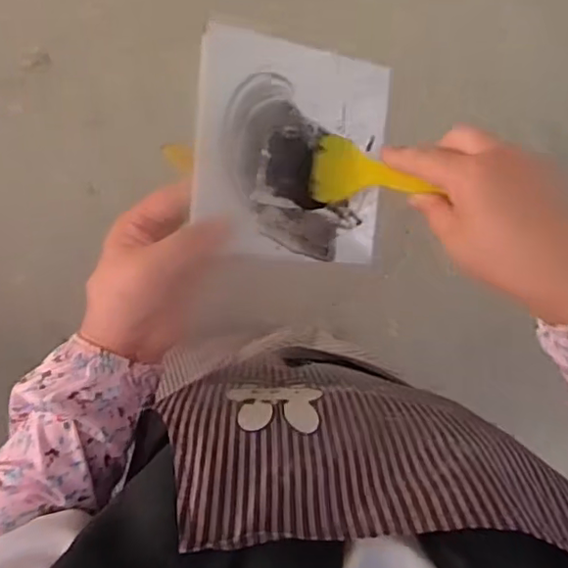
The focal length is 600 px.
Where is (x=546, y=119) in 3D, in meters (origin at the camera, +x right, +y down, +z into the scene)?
(0.673, -0.420, 1.545)

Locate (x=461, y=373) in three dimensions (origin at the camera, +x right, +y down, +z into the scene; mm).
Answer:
(399, 201, 1355)

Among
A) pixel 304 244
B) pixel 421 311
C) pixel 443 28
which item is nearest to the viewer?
pixel 304 244

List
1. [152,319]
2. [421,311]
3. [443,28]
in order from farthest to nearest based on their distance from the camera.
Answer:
[443,28], [421,311], [152,319]

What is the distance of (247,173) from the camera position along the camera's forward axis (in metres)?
0.413

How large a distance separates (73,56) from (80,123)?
154mm

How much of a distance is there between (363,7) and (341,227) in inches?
50.61

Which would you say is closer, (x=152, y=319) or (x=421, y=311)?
(x=152, y=319)

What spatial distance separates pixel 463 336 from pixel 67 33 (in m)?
1.186

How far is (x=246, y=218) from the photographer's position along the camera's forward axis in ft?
1.368

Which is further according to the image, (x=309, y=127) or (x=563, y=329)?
(x=309, y=127)

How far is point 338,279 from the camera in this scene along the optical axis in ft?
4.676

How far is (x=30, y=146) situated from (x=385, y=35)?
0.923 meters

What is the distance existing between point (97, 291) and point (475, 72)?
4.674ft

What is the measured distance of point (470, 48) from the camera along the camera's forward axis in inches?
60.58

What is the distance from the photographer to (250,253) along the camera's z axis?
424mm

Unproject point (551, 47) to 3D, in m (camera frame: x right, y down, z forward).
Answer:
(0.670, -0.592, 1.510)

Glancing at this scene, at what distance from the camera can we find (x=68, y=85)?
1435 mm

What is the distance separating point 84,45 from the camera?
142.5cm

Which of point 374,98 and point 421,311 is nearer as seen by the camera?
point 374,98

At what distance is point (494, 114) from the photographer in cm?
156.7

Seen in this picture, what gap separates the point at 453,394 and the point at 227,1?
112.1cm

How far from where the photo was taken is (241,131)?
0.406m
